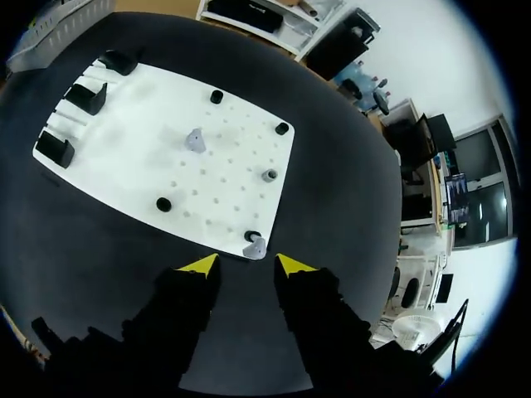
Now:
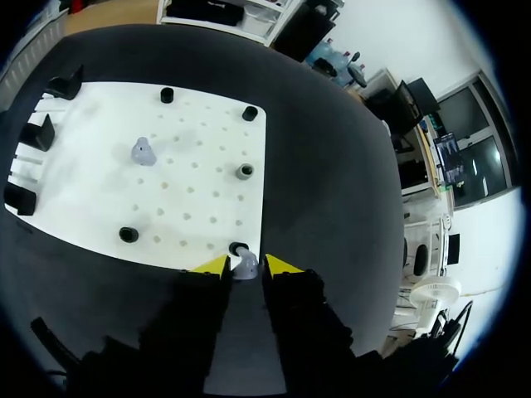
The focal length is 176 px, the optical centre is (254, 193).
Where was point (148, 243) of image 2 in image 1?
[179, 216]
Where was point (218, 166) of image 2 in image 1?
[249, 166]
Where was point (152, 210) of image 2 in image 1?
[188, 189]
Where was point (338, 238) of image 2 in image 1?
[334, 247]
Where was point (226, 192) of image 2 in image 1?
[251, 189]
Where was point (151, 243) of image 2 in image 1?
[181, 216]
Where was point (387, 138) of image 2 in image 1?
[396, 167]
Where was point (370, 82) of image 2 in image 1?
[393, 110]
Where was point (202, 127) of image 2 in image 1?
[240, 130]
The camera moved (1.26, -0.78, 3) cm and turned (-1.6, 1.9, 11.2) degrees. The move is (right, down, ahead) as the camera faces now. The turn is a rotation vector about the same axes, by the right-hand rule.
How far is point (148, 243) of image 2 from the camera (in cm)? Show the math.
Same point in image 1: (179, 216)
Lens distortion: too large to triangulate
Depth by eye: about 10.5 cm
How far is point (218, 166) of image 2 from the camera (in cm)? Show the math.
Same point in image 1: (249, 166)
Lens distortion: small
Without the rotation = (249, 166) rotated by (1.6, -1.9, -11.2) degrees = (237, 163)
Disparity in x = 237 - 218 = 19 px
Pixels from centre = 237 - 254 = -17 px
Depth = (focal length * move right - pixels from centre * move ahead) / disparity = (176 * 1.26 - (-17) * 3) / 19 = (221.76 - (-51)) / 19 = 272.76 / 19 = 14.4 cm
